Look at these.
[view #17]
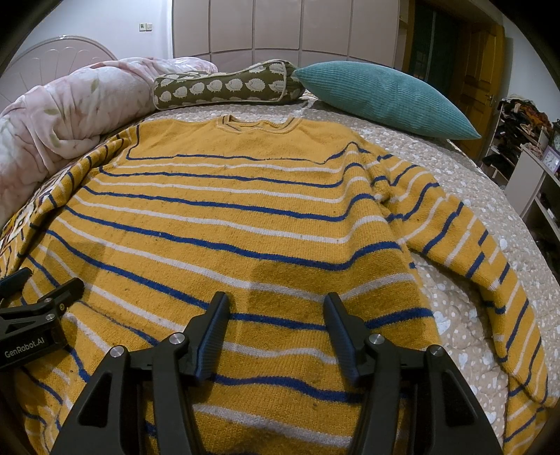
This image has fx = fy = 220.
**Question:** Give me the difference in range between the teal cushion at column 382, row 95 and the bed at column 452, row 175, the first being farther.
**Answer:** around 71 millimeters

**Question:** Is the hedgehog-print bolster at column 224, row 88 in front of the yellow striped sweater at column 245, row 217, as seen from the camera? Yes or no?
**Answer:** no

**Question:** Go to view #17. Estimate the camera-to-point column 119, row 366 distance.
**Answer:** around 53 millimeters

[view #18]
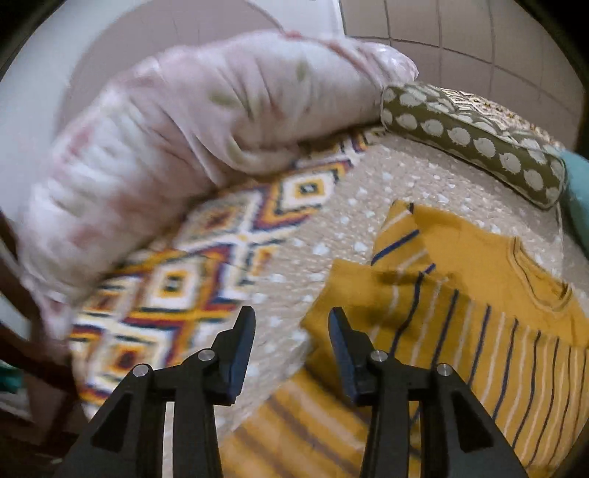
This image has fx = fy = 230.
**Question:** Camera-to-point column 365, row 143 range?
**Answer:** around 402 millimeters

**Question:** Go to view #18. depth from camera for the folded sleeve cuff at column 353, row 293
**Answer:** around 163 millimeters

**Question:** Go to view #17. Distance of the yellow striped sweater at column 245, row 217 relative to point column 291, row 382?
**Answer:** around 118 millimeters

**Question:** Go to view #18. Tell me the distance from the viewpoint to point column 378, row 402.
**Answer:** around 54 millimeters

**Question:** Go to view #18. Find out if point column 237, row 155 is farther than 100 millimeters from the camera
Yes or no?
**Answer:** yes

